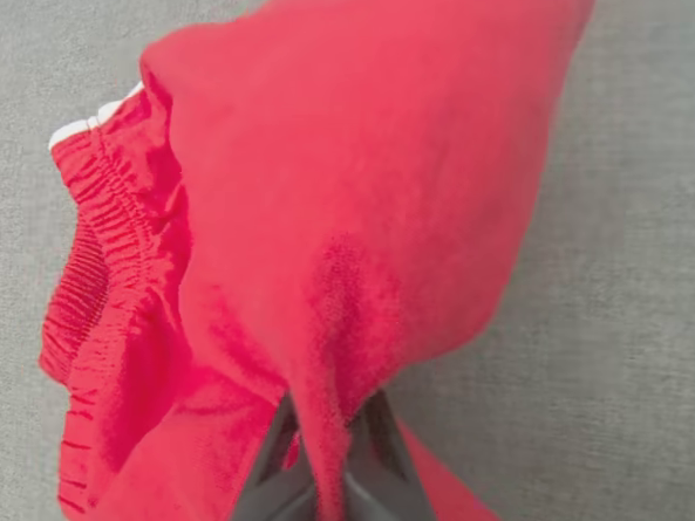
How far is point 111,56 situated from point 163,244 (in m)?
0.149

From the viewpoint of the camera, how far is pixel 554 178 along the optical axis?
165mm

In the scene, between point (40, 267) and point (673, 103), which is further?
point (40, 267)

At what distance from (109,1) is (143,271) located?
0.184 meters

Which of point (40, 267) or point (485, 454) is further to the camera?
point (40, 267)

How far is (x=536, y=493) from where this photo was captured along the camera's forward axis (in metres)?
0.150

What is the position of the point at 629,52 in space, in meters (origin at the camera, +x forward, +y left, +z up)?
(0.165, -0.077, 0.057)

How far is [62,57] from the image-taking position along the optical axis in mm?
286

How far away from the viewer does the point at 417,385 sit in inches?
6.63

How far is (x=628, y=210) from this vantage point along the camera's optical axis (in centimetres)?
15.5

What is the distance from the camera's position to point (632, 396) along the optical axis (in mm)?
145

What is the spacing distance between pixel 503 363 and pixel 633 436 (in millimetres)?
36

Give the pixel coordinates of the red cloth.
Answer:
(336,166)

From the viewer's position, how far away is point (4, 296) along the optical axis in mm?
266

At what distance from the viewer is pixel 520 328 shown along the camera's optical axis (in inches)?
6.28

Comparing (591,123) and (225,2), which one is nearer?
(591,123)

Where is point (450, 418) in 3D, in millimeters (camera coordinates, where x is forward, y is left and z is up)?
(163, -29, -45)

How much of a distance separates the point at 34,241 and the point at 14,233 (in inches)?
0.72
